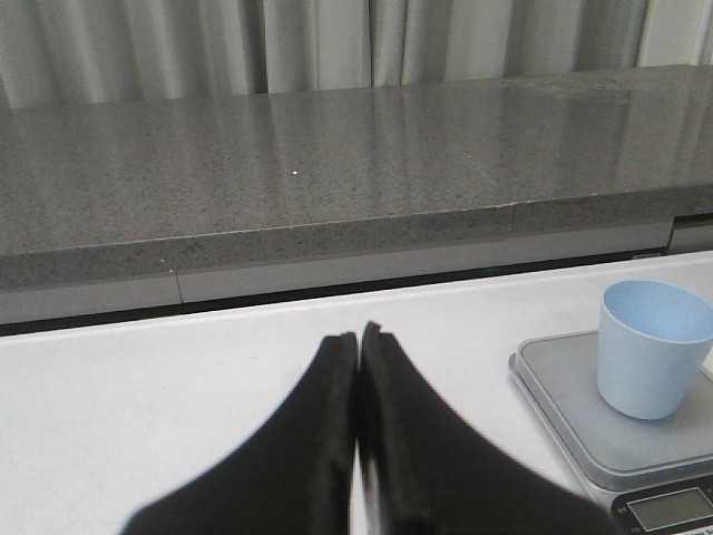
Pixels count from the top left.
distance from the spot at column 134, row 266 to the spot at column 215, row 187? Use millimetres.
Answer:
Just about 153 millimetres.
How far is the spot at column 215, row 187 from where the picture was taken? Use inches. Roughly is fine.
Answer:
Roughly 27 inches.
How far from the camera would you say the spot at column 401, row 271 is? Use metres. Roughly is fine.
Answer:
Somewhere near 0.63 metres.
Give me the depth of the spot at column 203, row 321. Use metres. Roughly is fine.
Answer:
I'd say 0.59 metres.
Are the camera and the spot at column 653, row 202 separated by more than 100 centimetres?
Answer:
no
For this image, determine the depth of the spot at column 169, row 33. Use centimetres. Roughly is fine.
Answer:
The camera is 105 centimetres from the spot at column 169, row 33.
